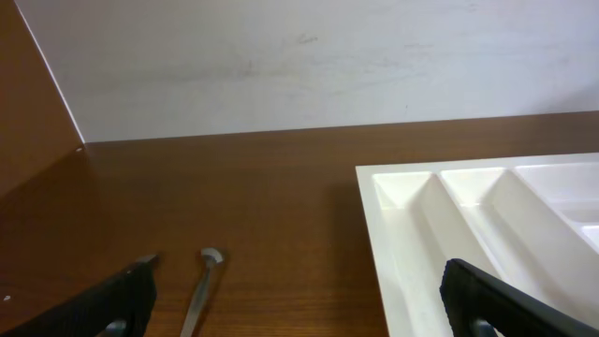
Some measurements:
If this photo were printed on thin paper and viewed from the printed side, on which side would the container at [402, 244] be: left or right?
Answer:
right
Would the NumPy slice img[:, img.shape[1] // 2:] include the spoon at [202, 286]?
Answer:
no
